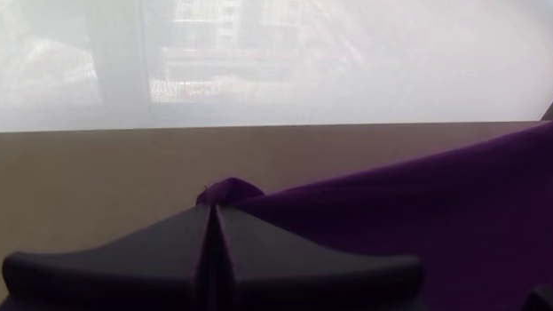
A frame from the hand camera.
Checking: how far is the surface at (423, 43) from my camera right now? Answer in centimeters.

48.9 centimeters

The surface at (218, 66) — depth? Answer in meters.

0.449 meters

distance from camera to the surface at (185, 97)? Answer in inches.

18.8 inches

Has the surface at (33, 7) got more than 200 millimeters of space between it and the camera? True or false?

true

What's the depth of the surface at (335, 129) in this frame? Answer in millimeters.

240 millimeters

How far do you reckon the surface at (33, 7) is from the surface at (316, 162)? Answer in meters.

0.413 meters

